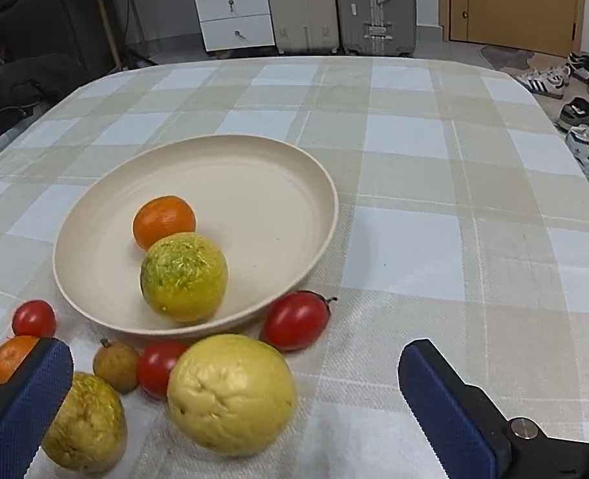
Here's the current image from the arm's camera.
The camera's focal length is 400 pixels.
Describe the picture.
An open gripper is over a table with a checked cloth, where a round dish holds two fruits and more fruit and small red tomatoes lie in front of it.
What's the depth of the point at (322, 240) in this frame (cm)? Roughly is fine. Answer in a sentence.
The camera is 27 cm from the point at (322, 240).
Of the green-yellow fruit at (183, 277) and the wrinkled yellow fruit at (85, 423), which lies nearer to the camera? Tell me briefly.
The wrinkled yellow fruit, I think.
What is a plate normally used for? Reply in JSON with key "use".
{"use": "serving or holding food"}
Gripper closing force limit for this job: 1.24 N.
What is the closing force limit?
1.24 N
If I'm looking through this camera, how far away is the tomato at (33, 318) (cm)? Roughly is fine. Tell me briefly.
Approximately 22 cm.
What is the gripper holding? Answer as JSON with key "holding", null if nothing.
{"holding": null}
How far away from the viewer does the cream plate at (282, 182) sit (cm)? Roughly is fine. Answer in a sentence.
The camera is 34 cm from the cream plate at (282, 182).
